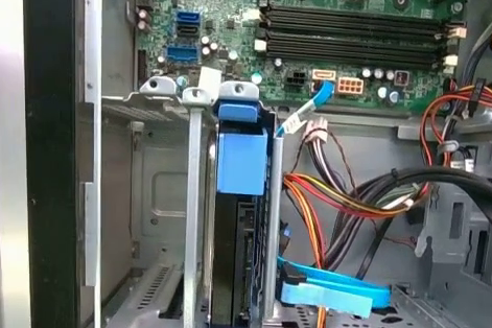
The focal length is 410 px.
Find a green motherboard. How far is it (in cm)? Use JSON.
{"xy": [283, 25], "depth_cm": 30.7}
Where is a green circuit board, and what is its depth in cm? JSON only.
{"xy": [225, 2], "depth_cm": 30.9}
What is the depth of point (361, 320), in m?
0.29
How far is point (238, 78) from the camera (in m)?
0.32
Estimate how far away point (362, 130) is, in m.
0.34
